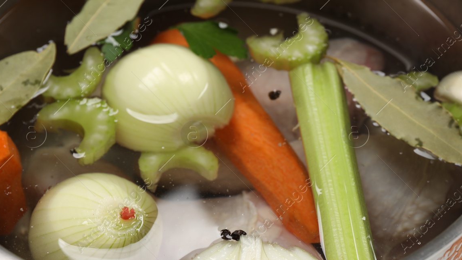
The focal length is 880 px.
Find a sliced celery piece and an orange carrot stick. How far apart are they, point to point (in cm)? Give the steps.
Sliced celery piece: at (333, 171), depth ≈ 39.9 cm
Orange carrot stick: at (262, 151), depth ≈ 41.2 cm
Difference across the image ≈ 3.4 cm
Depth difference = 41.2 − 39.9 = 1.3 cm
Distance = √(difference across the image² + depth difference²) = √(3.4² + 1.3²) = 3.6 cm
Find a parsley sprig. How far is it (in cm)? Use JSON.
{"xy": [213, 38], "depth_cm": 43.3}
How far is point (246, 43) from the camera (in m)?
0.445
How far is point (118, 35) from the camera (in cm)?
43.1
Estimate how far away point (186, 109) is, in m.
0.394
